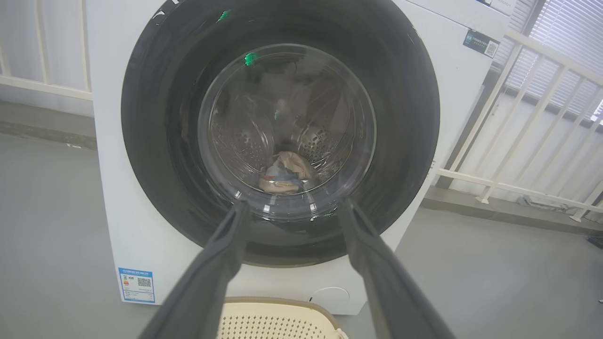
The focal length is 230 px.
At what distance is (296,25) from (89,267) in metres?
0.72

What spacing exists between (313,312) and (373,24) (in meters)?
0.50

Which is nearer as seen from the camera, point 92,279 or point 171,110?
point 171,110

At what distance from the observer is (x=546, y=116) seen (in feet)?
4.12

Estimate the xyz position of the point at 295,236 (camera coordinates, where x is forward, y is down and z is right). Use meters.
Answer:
(0.412, 0.127, -0.010)

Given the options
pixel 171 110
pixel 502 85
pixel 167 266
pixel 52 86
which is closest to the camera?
pixel 171 110

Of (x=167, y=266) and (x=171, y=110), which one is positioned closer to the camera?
(x=171, y=110)

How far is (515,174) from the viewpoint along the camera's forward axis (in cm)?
141.7

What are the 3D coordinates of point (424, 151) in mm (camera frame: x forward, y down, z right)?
(361, -23, 195)

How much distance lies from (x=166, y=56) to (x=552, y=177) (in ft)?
6.80

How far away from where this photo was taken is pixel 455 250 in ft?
3.22

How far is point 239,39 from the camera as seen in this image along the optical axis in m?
0.29

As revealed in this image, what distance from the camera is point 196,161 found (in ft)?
1.18

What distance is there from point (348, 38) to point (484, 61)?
219mm

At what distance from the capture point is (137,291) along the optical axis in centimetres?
46.8

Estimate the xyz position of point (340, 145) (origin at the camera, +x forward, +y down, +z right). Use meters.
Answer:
(0.422, -0.037, 0.072)

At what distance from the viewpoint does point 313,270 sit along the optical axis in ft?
1.61

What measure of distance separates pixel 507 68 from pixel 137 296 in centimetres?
174.9

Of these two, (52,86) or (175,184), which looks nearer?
(175,184)

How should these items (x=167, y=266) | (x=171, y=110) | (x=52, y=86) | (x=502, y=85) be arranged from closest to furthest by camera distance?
(x=171, y=110)
(x=167, y=266)
(x=52, y=86)
(x=502, y=85)

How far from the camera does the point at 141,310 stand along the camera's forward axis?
1.613 feet

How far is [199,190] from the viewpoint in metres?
0.37

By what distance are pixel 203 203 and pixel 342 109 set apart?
0.895 ft
